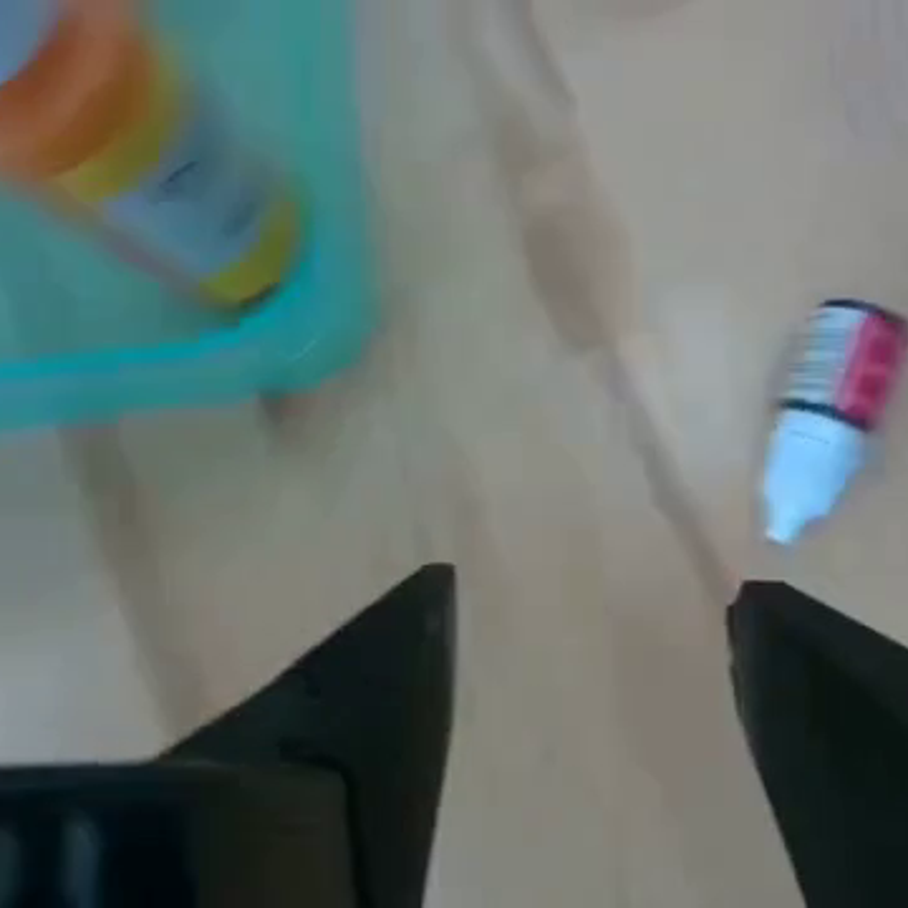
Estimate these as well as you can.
Measured end to end, the white cap @ (815, 445) is approximately 0.025 m.
To grasp the white cap @ (815, 445), the gripper must open about 0.015 m.
In camera coordinates, the white cap @ (815, 445) has a depth of 0.156 m.
